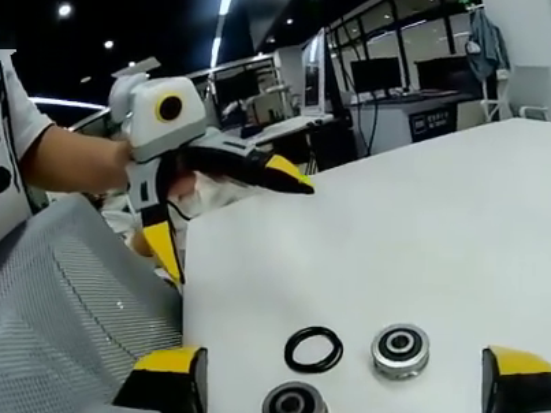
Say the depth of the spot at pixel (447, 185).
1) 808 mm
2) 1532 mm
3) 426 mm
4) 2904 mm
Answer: 3
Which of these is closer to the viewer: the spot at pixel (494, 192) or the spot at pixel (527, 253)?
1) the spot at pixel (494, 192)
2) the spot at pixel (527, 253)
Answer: 2
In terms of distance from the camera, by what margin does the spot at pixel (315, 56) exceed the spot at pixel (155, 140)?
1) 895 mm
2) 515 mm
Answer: 2
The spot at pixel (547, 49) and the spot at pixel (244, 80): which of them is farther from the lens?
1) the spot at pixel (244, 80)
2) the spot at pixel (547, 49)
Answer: 1
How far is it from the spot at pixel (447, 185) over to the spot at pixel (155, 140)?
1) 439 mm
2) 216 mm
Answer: 1
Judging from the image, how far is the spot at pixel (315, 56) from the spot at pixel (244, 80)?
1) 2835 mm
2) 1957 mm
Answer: 1
